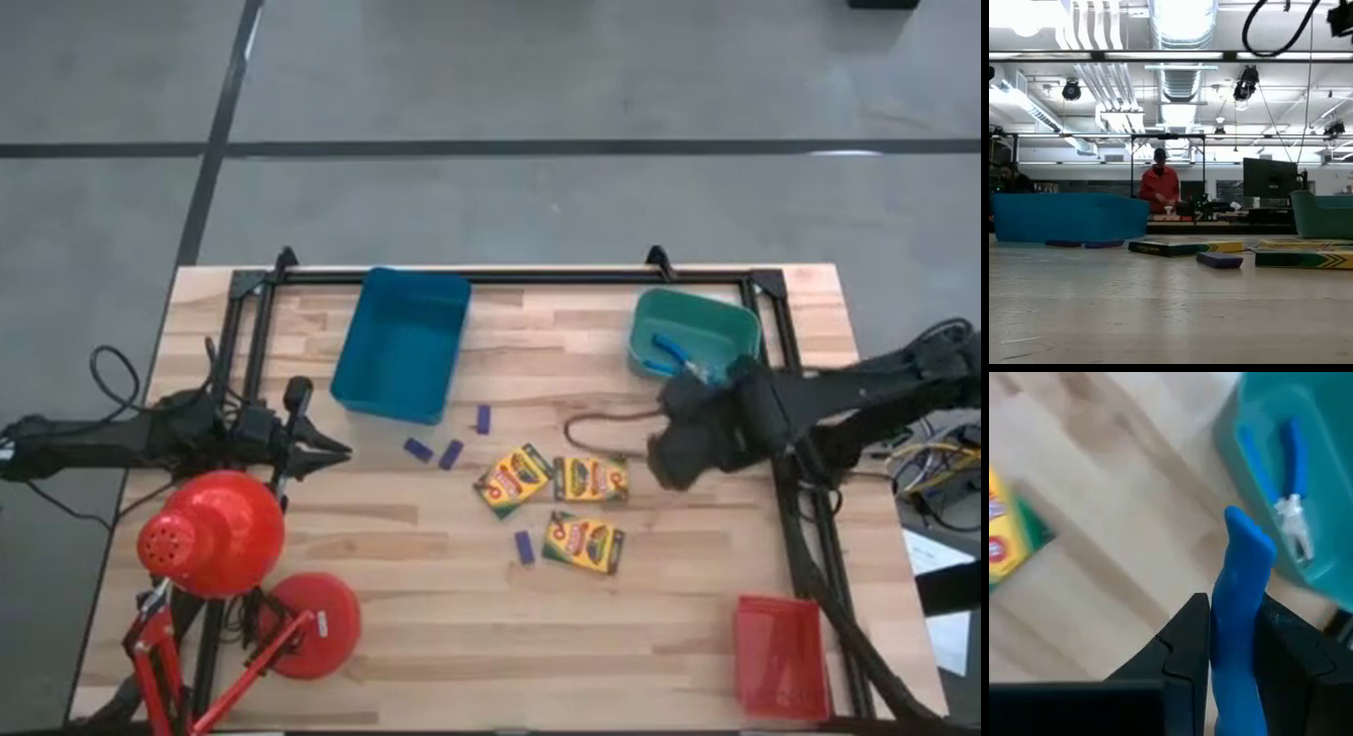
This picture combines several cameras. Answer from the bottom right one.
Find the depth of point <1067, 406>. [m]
Roughly 0.26 m
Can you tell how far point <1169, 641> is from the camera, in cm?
Roughly 7 cm
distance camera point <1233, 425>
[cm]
Roughly 25 cm
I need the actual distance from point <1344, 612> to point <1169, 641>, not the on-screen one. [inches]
Roughly 12 in
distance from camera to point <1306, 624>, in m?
Roughly 0.08 m
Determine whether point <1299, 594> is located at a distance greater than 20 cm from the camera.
Yes
